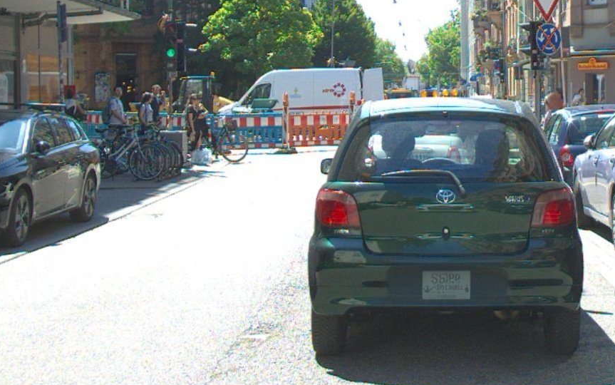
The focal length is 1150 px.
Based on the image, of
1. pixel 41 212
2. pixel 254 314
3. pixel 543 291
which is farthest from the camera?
pixel 41 212

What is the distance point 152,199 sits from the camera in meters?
19.9

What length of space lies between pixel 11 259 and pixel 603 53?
36.4 meters

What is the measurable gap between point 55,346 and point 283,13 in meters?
56.1

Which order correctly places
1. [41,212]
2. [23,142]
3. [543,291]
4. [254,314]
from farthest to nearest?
[23,142] > [41,212] > [254,314] > [543,291]

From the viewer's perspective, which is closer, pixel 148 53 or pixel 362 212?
pixel 362 212

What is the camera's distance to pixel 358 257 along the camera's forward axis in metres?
6.64

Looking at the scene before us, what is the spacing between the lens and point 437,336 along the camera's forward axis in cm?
720

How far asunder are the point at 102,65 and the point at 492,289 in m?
55.4

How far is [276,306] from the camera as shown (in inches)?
349

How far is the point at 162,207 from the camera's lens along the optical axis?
18.7 meters

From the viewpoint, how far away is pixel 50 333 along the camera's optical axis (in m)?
8.24

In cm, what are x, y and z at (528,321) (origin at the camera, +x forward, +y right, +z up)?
(676, 130, -73)

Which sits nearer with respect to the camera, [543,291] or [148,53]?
[543,291]

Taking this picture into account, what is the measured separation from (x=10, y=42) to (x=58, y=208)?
14187mm

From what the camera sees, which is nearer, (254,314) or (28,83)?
(254,314)

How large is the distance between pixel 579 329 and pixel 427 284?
136cm

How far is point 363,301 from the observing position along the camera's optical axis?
6.57m

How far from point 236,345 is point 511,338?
1800mm

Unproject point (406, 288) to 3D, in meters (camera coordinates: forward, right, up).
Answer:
(6.28, 0.54, -0.49)

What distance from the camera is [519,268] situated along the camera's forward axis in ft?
21.2

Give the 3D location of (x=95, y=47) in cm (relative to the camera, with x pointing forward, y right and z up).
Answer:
(6011, -1079, 712)

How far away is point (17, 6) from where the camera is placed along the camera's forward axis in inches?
1037
